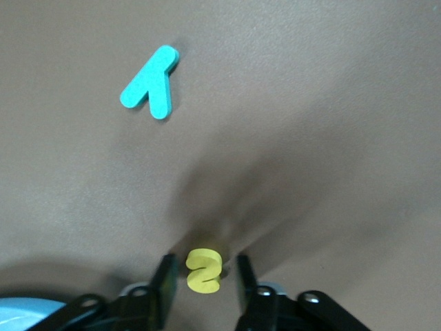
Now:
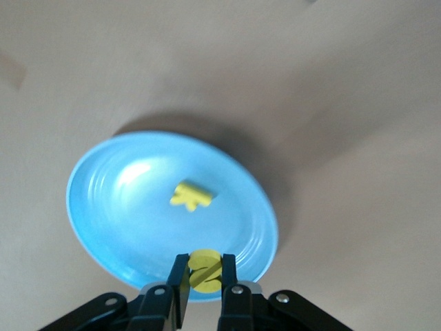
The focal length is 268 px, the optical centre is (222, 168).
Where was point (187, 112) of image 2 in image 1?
[47, 260]
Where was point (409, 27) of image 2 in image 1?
[286, 141]
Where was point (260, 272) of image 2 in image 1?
out of view
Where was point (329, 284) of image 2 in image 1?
out of view
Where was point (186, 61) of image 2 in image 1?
[33, 201]
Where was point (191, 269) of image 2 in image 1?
moved
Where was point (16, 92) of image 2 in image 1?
out of view
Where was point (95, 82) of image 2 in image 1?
out of view
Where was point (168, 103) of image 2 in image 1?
[22, 252]
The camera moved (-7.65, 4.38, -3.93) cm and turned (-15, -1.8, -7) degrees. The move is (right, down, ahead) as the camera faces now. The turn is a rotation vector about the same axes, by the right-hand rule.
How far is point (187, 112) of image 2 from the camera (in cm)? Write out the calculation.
Same point in image 1: (47, 260)
Lens distortion: small
With the camera's turn undone = (47, 260) rotated by (15, 1.8, 7) degrees = (61, 166)
Disparity in x = 61 - 187 = -126 px
Pixels from centre = 61 - 222 = -161 px
Depth = (focal length * move right - pixels from centre * move ahead) / disparity = (268 * (-7.65) - (-161) * (-3.93)) / (-126) = (-2050.2 - 632.73) / (-126) = -2682.93 / (-126) = 21.3 cm
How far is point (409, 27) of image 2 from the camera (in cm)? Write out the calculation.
Same point in image 1: (286, 141)
Lens distortion: small
With the camera's turn undone = (286, 141) rotated by (15, 1.8, 7) degrees = (307, 75)
Disparity in x = 307 - 409 = -102 px
Pixels from centre = 307 - 222 = 85 px
Depth = (focal length * move right - pixels from centre * move ahead) / disparity = (268 * (-7.65) - 85 * (-3.93)) / (-102) = (-2050.2 - (-334.05)) / (-102) = -1716.15 / (-102) = 16.8 cm
